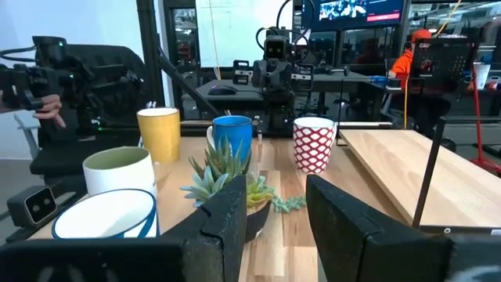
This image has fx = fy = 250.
**Question:** If the red mug gets picked up only if it is not farther from the camera than the plant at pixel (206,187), does the red mug get picked up?
**Answer:** no

**Question:** Which way should I push the plant to get it farther from the red mug: left or right, from the camera's view?
**Answer:** left

**Question:** If the plant stays put and the red mug is nudged sideways toward it, is the red mug nudged left or right?
**Answer:** left

**Question:** If depth keying removed only the more distant of the red mug and the plant, would the plant stay in the picture?
**Answer:** yes

